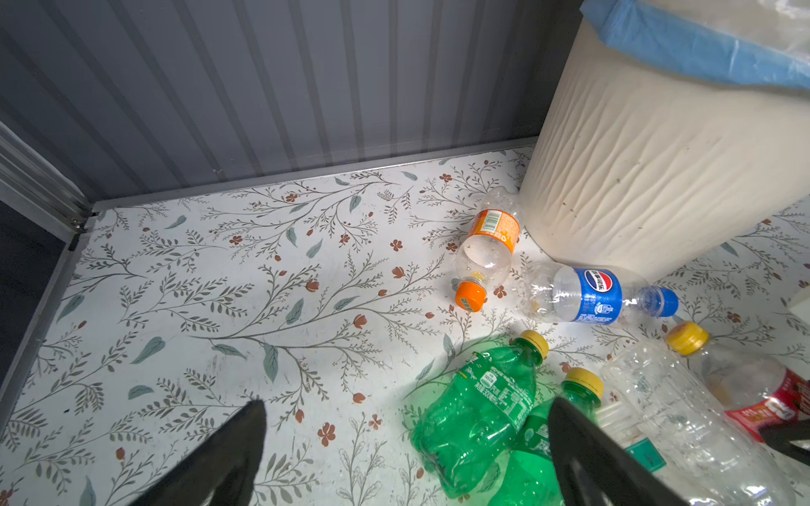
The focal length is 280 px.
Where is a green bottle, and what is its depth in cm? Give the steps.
Pixel: (471, 424)
Endpoints: (431, 468), (545, 341)
Size in pixels = √((545 - 431)² + (468 - 341)²) = 171 px
Physical size ≈ 15.6 cm
Depth = focal length · physical size / size in pixels = 280 · 15.6 / 171 = 25.5 cm
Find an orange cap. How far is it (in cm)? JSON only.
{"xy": [471, 294], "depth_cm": 29.8}
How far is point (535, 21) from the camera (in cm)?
39.1
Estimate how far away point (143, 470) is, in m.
0.247
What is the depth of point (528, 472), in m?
0.216
